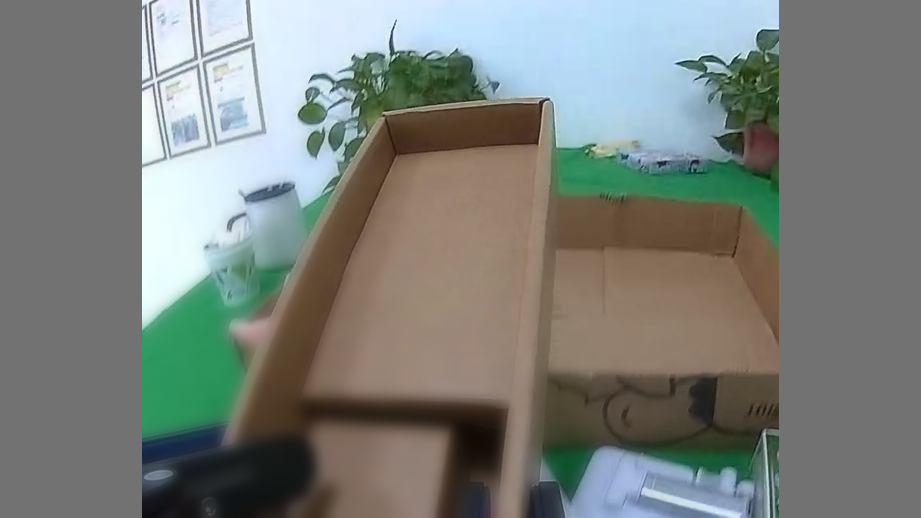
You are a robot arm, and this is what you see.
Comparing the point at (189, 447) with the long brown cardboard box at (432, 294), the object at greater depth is the long brown cardboard box at (432, 294).
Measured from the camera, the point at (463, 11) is 4.1 feet away.
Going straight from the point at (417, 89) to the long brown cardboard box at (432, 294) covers 3.5 feet.
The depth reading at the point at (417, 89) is 3.7 feet.
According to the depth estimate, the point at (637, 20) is 3.8 feet from the camera.
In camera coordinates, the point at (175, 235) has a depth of 6.0 feet.
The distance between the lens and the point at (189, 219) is 5.8 feet.
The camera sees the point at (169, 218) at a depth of 5.9 feet.
